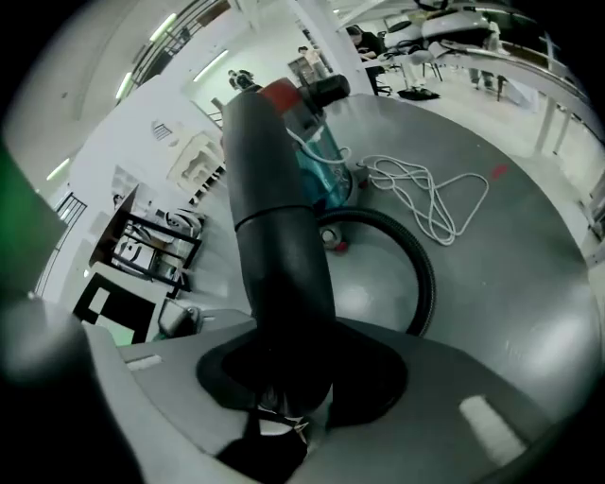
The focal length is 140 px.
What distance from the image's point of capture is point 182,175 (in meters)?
1.936

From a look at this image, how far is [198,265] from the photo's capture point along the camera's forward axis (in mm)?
1073

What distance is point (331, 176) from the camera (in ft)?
1.098

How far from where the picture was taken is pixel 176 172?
181.9 centimetres

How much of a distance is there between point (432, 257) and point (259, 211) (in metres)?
0.431

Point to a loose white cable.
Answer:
(425, 189)

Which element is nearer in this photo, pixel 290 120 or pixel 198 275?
pixel 290 120

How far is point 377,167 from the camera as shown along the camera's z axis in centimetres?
50.5

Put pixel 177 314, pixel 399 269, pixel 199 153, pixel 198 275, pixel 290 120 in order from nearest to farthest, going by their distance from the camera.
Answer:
1. pixel 177 314
2. pixel 290 120
3. pixel 399 269
4. pixel 198 275
5. pixel 199 153

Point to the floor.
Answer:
(515, 115)

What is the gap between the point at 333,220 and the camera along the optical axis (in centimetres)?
37.5

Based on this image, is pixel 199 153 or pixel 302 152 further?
pixel 199 153

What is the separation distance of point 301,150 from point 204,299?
3.328 ft

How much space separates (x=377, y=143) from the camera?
572mm

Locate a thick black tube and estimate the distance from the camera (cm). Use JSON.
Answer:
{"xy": [274, 236], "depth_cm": 8.4}

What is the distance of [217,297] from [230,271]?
0.560 ft

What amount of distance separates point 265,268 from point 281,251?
14 mm

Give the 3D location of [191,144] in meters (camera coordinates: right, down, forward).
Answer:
(-1.640, -1.522, 1.551)

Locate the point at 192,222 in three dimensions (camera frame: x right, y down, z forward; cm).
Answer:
(-117.9, -25.5, 132.2)

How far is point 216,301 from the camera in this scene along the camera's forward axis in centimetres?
73.6
